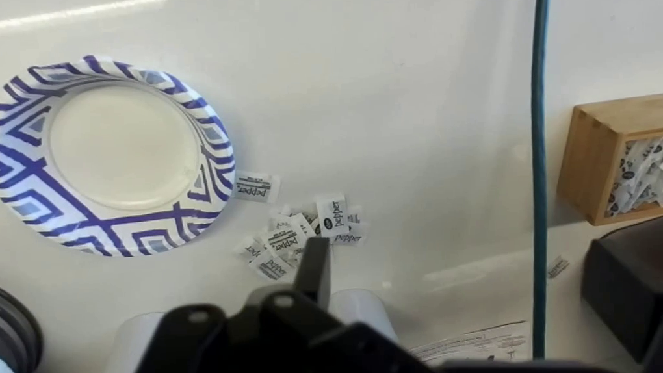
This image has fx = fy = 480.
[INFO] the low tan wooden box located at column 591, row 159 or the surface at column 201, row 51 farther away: The low tan wooden box located at column 591, row 159.
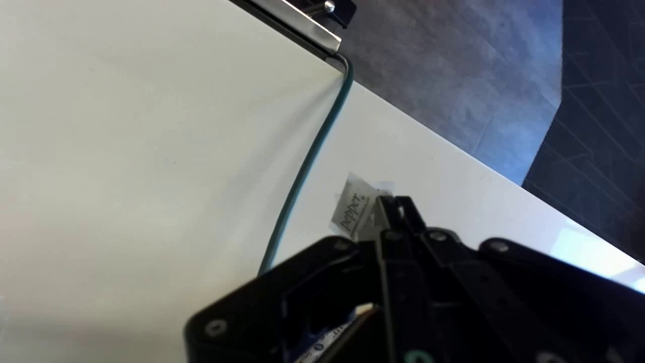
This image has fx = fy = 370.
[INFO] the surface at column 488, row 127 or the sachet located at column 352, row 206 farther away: The surface at column 488, row 127.
